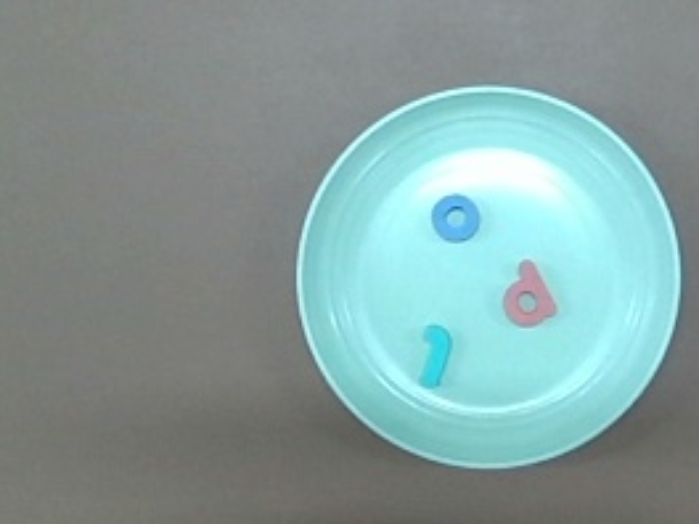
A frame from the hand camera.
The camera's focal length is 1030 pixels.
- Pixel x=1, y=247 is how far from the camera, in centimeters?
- 57.9 cm.
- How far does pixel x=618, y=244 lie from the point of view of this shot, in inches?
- 20.9 in.
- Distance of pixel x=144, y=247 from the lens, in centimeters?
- 56.9 cm.
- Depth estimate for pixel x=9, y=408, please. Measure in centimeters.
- 58.4 cm.
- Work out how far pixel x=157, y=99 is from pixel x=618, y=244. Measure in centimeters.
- 25.7 cm.
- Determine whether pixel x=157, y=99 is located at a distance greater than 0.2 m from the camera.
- Yep.
